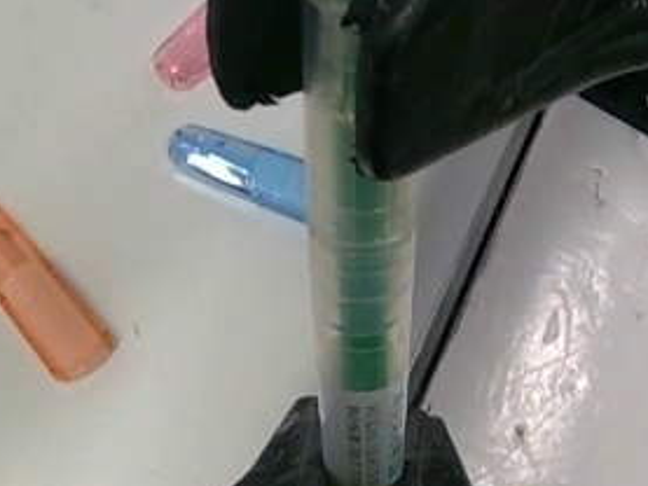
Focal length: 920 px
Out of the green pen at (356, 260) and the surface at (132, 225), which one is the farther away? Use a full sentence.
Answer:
Of the two, the green pen at (356, 260) and the surface at (132, 225), the farther is the surface at (132, 225).
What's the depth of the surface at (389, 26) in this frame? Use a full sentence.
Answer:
Seen from the camera, the surface at (389, 26) lies at a depth of 0.072 m.
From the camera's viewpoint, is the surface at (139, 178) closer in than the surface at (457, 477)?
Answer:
no
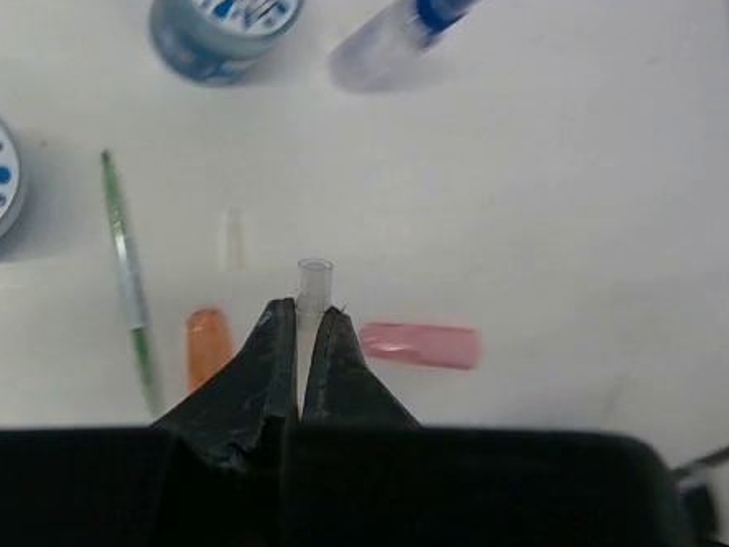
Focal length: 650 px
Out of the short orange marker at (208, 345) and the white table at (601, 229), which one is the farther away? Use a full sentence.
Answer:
Of the two, the short orange marker at (208, 345) and the white table at (601, 229), the farther is the white table.
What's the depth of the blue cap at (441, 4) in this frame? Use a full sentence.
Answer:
Seen from the camera, the blue cap at (441, 4) lies at a depth of 0.306 m.
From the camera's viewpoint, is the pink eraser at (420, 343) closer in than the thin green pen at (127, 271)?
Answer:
no
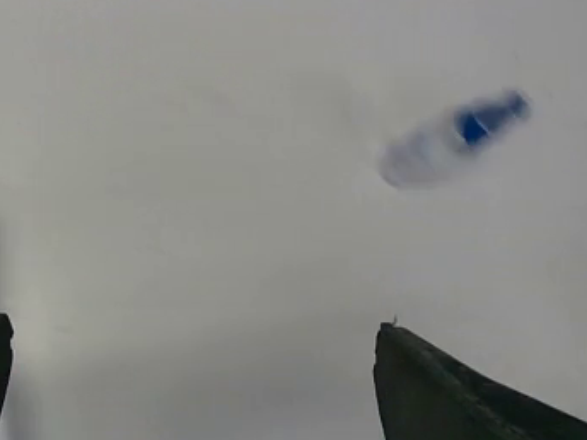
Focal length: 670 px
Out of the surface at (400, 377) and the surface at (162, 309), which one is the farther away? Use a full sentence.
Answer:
Of the two, the surface at (400, 377) and the surface at (162, 309), the farther is the surface at (162, 309).
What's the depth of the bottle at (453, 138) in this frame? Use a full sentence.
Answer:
Seen from the camera, the bottle at (453, 138) lies at a depth of 0.423 m.
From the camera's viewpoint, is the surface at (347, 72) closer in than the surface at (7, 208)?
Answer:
no
